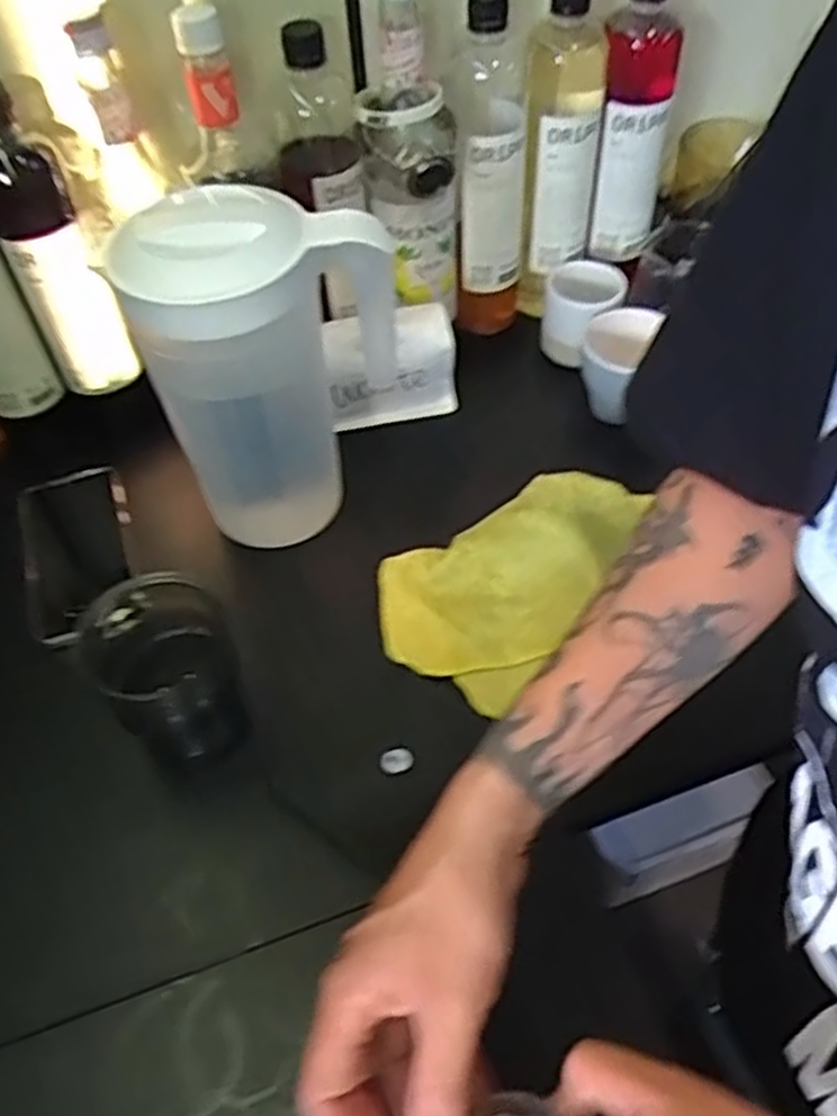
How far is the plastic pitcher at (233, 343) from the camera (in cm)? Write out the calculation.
Edges: (253, 185), (253, 548)
Real span ≈ 24.6 cm
Apparent span = 548 - 185 = 363 px
Focal length ≈ 850 px
Distance from the camera = focal length × real span / apparent span = 850 × 24.6 / 363 = 57.6 cm
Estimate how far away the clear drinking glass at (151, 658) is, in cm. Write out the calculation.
Edges: (117, 584), (227, 757)
Real span ≈ 12.9 cm
Apparent span = √((227 - 117)² + (757 - 584)²) = 205 px
Distance from the camera = focal length × real span / apparent span = 850 × 12.9 / 205 = 53.5 cm
